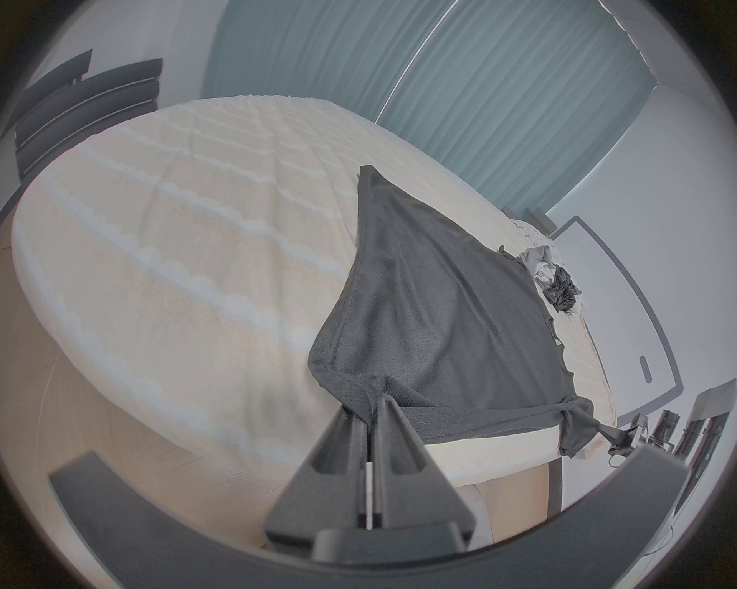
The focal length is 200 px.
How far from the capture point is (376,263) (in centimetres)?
19.8

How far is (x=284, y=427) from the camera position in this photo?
9.8 cm

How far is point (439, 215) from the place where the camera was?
0.369 metres

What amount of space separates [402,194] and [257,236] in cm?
27.4

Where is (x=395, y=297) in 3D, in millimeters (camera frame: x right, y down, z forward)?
(27, 3, 187)

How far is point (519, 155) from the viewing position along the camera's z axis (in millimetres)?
1144

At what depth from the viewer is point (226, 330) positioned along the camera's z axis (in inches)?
4.37

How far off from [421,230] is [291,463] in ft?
1.004

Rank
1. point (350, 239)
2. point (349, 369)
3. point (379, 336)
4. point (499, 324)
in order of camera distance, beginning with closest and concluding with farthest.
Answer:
point (349, 369) → point (379, 336) → point (350, 239) → point (499, 324)

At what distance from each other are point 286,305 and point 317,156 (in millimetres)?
299

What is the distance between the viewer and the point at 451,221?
0.383 m

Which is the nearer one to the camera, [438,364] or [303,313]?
[303,313]

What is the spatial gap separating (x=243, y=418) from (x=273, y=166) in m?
0.288

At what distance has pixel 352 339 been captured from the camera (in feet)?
0.462

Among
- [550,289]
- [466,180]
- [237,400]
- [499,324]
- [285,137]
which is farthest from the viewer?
[466,180]

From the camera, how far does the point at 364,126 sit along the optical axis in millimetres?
748

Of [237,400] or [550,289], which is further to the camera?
[550,289]

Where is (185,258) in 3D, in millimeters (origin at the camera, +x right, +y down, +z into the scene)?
(-137, -28, 117)

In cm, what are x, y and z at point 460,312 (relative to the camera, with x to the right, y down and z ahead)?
(11.0, 2.1, 22.4)

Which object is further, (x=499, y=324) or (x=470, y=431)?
(x=499, y=324)

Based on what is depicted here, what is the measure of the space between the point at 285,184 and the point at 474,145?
168.0 cm

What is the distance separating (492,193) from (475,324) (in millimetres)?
1834

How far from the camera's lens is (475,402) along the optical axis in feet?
0.537
